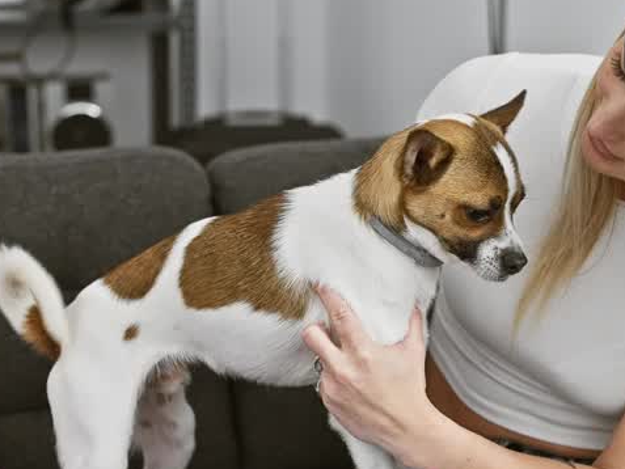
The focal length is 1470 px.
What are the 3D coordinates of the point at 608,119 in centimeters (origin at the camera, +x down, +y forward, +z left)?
(-11, 140, -28)

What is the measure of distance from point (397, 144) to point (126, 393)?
403 millimetres

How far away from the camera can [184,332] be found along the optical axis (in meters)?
1.60

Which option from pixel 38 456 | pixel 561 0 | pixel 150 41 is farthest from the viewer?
pixel 150 41

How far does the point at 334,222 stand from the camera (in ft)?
5.04

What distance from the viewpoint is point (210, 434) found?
207cm

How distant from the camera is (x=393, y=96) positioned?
4231mm

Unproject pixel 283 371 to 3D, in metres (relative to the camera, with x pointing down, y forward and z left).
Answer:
(0.15, 1.60, 0.03)

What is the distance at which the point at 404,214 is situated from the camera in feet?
4.87

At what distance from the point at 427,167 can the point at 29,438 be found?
0.79 meters

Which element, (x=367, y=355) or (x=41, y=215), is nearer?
(x=367, y=355)

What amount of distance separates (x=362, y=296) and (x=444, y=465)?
20 centimetres

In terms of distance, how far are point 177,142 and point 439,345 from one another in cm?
240

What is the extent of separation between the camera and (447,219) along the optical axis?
146 cm

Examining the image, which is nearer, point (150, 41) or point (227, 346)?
point (227, 346)

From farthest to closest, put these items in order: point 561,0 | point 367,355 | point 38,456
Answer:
point 561,0 → point 38,456 → point 367,355

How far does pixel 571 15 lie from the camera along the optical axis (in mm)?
3093

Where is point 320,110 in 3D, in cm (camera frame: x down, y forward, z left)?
(-40, 480, -3)

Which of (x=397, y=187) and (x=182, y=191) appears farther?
(x=182, y=191)

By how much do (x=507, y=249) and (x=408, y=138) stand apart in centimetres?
15

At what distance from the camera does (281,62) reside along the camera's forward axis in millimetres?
4678

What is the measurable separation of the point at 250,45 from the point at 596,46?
73.3 inches

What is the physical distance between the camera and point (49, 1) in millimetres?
4198
